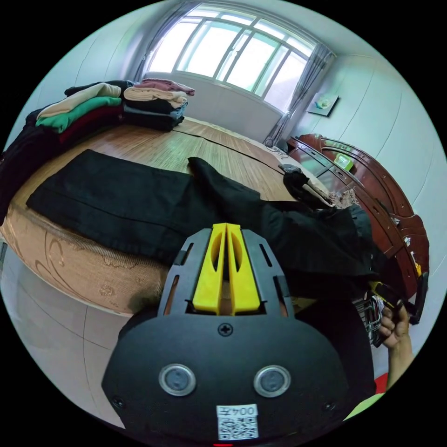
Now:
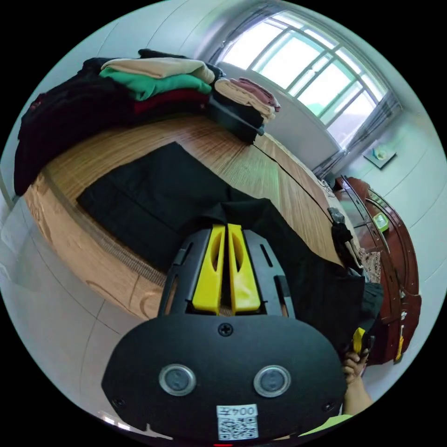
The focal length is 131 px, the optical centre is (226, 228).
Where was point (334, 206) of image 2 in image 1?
[287, 163]
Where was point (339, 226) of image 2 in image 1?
[292, 174]
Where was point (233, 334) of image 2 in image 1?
on the gripper
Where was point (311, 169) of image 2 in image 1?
[259, 141]
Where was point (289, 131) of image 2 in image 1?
[228, 114]
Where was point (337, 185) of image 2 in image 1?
[290, 146]
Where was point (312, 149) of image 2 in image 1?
[256, 123]
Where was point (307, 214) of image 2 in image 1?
[239, 168]
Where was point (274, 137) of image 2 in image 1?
[215, 124]
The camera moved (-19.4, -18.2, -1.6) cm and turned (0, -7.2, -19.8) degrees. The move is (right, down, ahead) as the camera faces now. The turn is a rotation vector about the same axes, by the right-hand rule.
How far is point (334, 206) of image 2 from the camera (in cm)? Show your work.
Match in image 1: (287, 163)
Lens distortion: too large to triangulate
Estimated depth ≈ 137.9 cm
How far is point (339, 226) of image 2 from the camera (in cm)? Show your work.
Match in image 1: (292, 174)
Lens distortion: too large to triangulate
Estimated depth ≈ 80.5 cm
